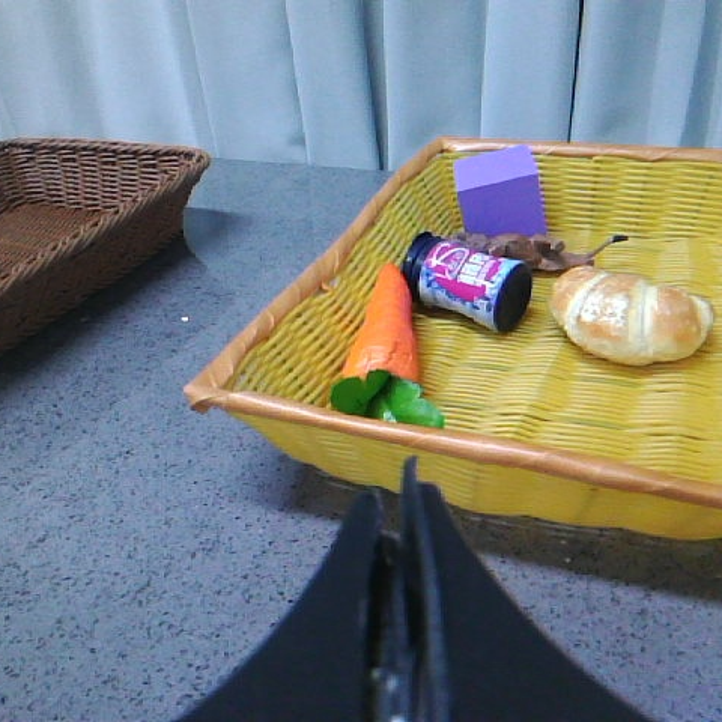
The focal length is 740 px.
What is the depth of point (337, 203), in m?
0.726
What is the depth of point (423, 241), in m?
0.507
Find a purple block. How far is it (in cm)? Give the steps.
Position in the image: (497, 190)
Edge pixels: (458, 201), (541, 188)
Size in the image = √((541 − 458)² + (201 − 188)²) = 84 px
Physical size ≈ 6.0 cm
Depth = focal length × physical size ÷ size in the image = 740 × 6.0 ÷ 84 = 52.9 cm
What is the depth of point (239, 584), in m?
0.330
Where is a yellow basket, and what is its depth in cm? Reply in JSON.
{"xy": [537, 452], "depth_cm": 28.6}
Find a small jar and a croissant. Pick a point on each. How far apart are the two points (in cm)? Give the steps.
Small jar: at (468, 282), depth ≈ 47.4 cm
Croissant: at (627, 318), depth ≈ 42.3 cm
Difference across the image ≈ 8.8 cm
Depth difference = 47.4 − 42.3 = 5.1 cm
Distance = √(difference across the image² + depth difference²) = √(8.8² + 5.1²) = 10.2 cm
